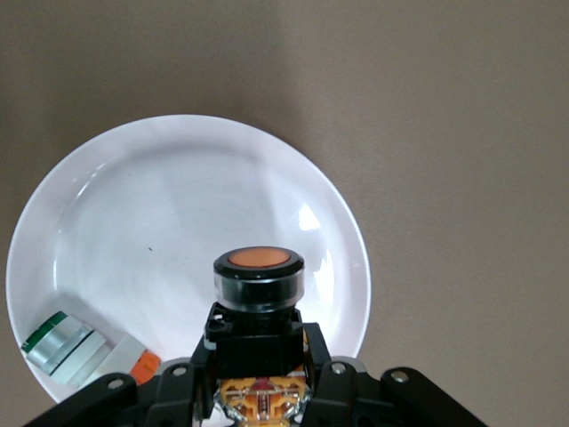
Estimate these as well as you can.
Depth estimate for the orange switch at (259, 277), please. 12.3 cm.
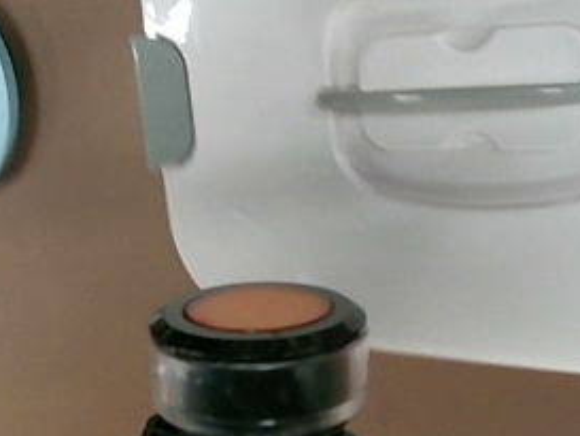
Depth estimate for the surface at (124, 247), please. 65.7 cm.
